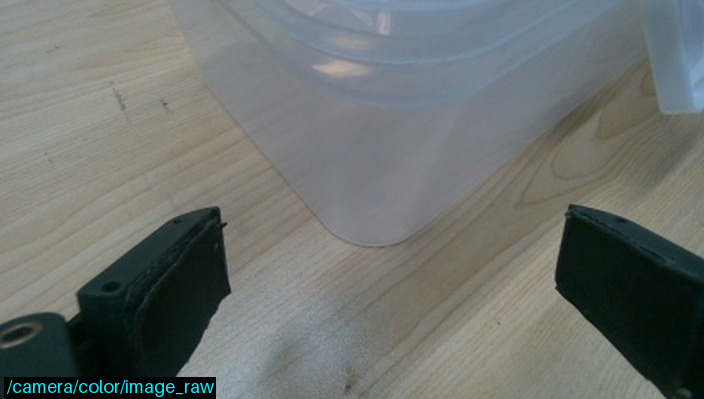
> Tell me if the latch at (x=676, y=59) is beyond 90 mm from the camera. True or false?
true
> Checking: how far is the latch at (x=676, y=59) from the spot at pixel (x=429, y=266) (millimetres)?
136 mm
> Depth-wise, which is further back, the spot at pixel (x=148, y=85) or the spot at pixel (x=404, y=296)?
the spot at pixel (x=148, y=85)
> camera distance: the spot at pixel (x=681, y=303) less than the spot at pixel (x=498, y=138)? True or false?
true
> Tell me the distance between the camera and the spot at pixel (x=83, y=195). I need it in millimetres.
175 mm
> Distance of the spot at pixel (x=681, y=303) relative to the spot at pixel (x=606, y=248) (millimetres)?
16 mm
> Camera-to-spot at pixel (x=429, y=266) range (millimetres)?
158 mm
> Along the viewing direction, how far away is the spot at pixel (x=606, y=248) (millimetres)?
77 mm
